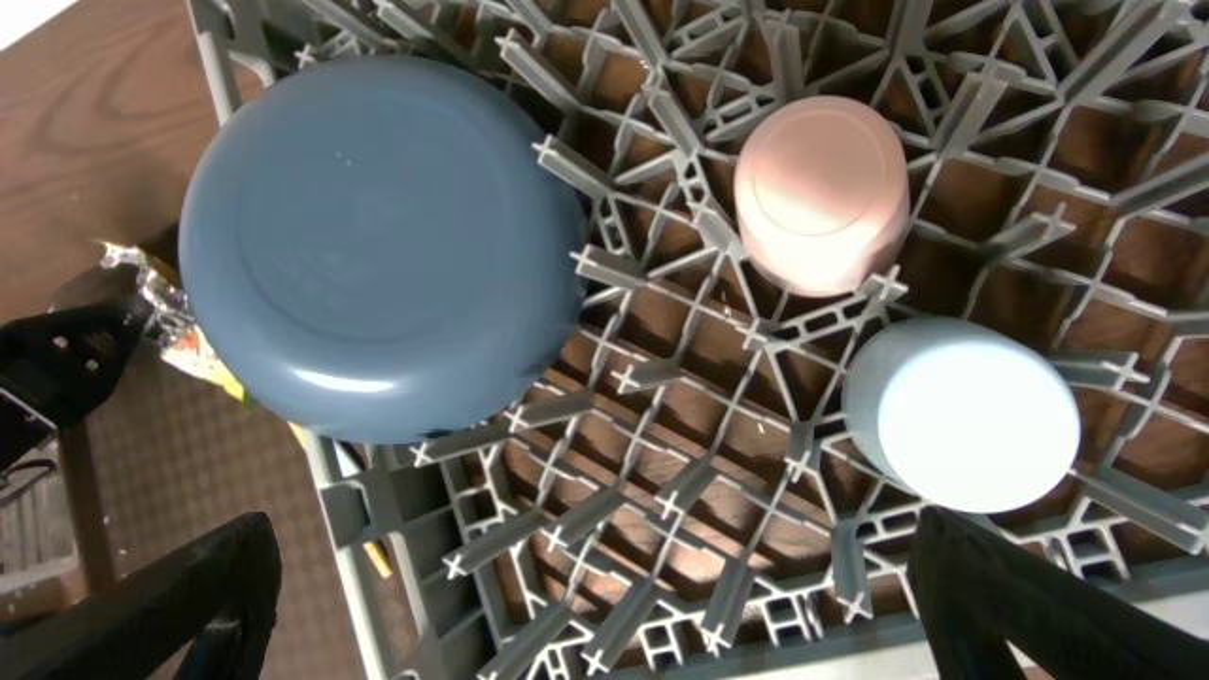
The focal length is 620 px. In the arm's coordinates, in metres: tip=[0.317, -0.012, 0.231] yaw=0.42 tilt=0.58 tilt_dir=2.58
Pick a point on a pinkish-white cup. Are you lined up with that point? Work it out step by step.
Pinkish-white cup: pixel (820, 180)
Going straight down, the gripper lands at: (757, 422)
Error right in the picture ≈ 0.033 m
Error up in the picture ≈ 0.094 m
Picture right, in the arm's axes = (cos(yaw), sin(yaw)) = (cos(0.42), sin(0.42)) = (0.913, 0.408)
Picture up, in the arm's axes = (-sin(yaw), cos(yaw)) = (-0.408, 0.913)
Move = error right × picture right + error up × picture up = 0.033 × (0.913, 0.408) + 0.094 × (-0.408, 0.913) = (-0.008, 0.099) m
Goal = tip + move = (0.317, -0.012) + (-0.008, 0.099) = (0.309, 0.087) m
Distance to move = √((-0.008)² + 0.099²) = 0.099 m
Lined up (within 0.02 m)? 0.099 ≥ 0.02, so no
